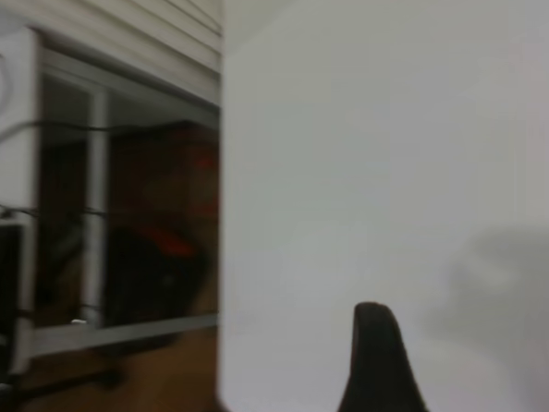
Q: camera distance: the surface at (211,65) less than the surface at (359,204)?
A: No.
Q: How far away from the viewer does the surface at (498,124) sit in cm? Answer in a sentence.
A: The distance between the lens and the surface at (498,124) is 53 centimetres.
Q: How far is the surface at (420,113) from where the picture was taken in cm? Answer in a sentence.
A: The distance from the camera to the surface at (420,113) comes out to 57 centimetres.
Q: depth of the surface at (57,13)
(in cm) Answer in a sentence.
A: The surface at (57,13) sits 68 centimetres from the camera.
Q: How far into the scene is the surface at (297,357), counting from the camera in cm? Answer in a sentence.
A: The camera is separated from the surface at (297,357) by 61 centimetres.
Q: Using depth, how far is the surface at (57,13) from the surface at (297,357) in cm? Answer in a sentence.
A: The Euclidean distance from the surface at (57,13) to the surface at (297,357) measures 49 centimetres.
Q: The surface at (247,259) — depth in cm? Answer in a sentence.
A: Seen from the camera, the surface at (247,259) lies at a depth of 65 centimetres.
